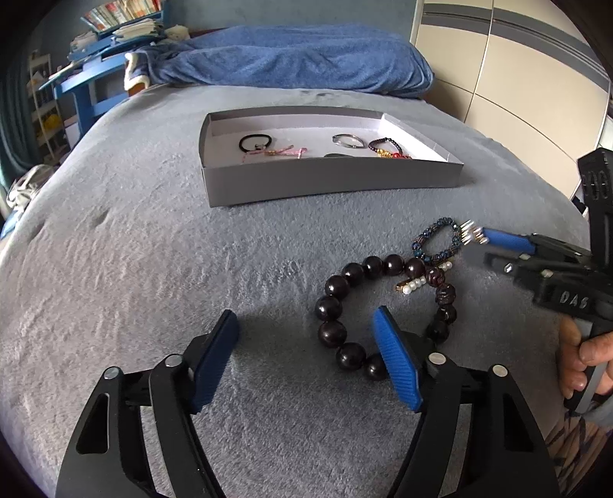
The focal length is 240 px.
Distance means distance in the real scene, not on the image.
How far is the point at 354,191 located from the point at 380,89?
91.9 cm

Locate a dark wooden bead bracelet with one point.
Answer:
(329,308)

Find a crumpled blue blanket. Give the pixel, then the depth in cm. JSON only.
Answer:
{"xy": [299, 58], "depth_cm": 72.2}

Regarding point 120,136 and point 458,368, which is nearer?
point 458,368

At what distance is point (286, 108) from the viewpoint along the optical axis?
0.297 m

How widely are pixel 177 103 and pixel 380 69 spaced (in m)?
0.816

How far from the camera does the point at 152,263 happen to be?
0.134 meters

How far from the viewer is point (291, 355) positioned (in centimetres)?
10.6

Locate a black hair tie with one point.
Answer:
(254, 141)

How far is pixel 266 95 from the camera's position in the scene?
20.18 inches

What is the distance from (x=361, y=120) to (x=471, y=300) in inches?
12.97

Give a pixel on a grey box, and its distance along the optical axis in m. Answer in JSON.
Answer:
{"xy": [325, 183], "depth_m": 0.191}

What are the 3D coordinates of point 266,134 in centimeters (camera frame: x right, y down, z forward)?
(-5.6, -16.5, 29.5)

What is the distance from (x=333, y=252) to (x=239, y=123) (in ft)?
0.820

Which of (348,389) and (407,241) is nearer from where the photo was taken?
(348,389)

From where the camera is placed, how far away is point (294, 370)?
3.98 inches

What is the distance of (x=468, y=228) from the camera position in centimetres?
15.1

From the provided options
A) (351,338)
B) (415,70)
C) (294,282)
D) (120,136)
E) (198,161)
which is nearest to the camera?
(351,338)

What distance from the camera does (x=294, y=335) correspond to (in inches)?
4.50

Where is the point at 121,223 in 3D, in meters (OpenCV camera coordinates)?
(-0.161, -0.026, 0.157)

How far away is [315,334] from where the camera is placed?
0.116 metres

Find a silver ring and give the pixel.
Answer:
(346, 140)

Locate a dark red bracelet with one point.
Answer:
[383, 146]
